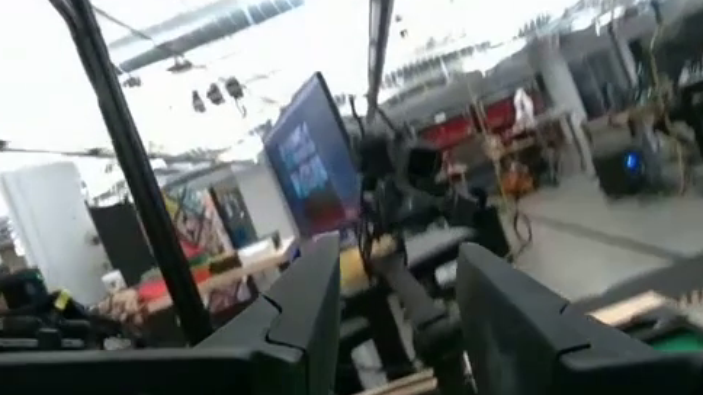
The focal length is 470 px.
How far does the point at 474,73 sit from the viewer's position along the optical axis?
4.818 metres

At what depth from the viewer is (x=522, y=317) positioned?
7.1cm

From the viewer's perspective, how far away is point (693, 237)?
299.9cm

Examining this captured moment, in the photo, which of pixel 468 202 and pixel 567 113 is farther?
pixel 567 113

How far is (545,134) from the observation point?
16.089 feet

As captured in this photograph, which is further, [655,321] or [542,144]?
[542,144]

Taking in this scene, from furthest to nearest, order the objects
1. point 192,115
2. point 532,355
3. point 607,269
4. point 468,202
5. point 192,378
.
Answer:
point 192,115
point 607,269
point 468,202
point 532,355
point 192,378

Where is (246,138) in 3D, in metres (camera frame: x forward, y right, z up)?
(4.364, -0.978, 0.549)

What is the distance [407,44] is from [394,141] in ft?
14.133

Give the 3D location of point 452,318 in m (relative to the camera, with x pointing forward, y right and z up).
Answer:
(0.778, 0.166, -0.199)

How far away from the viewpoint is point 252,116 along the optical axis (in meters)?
4.378

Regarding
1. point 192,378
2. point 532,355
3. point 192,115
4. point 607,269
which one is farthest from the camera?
point 192,115

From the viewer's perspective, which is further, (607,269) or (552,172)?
(552,172)

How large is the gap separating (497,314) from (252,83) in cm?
447.3

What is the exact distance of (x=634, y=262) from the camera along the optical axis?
9.861ft

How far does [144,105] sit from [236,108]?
2.565 feet

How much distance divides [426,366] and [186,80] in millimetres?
3966

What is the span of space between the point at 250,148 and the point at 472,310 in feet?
14.494

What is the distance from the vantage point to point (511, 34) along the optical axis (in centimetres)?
479.6

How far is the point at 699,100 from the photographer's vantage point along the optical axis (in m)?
3.603

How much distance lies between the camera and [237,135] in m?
4.340

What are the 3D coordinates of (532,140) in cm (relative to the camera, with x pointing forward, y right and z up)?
(490.6, 189.8, 60.5)

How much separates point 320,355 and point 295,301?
12mm
